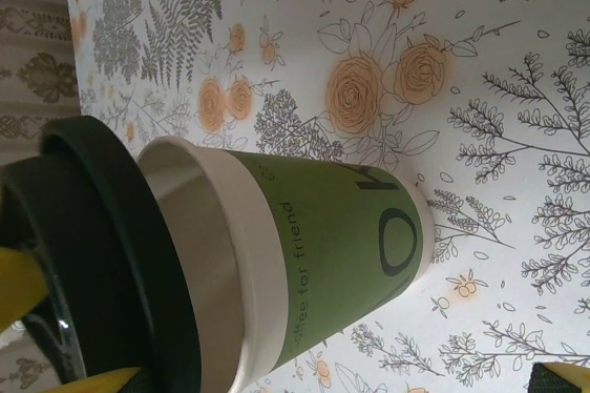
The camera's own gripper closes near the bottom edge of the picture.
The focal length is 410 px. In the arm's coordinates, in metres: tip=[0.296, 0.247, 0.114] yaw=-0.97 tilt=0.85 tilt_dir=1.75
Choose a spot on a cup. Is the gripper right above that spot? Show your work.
Cup: pixel (295, 246)
Going straight down, the gripper lands at: (524, 291)
Gap right in the image: about -0.029 m
Gap up in the image: about 0.027 m
Image right, in the arm's axes = (cos(yaw), sin(yaw)) = (cos(-0.97), sin(-0.97)) = (0.565, -0.825)
Image up, in the arm's axes = (-sin(yaw), cos(yaw)) = (0.825, 0.565)
Move = gap right * image right + gap up * image up = -0.029 * (0.565, -0.825) + 0.027 * (0.825, 0.565) = (0.006, 0.039) m
Goal = tip + move = (0.296, 0.247) + (0.006, 0.039) = (0.302, 0.286) m
Distance to move = sqrt(0.006^2 + 0.039^2) = 0.039 m
Lined up (within 0.02 m)? 0.039 >= 0.02, so no
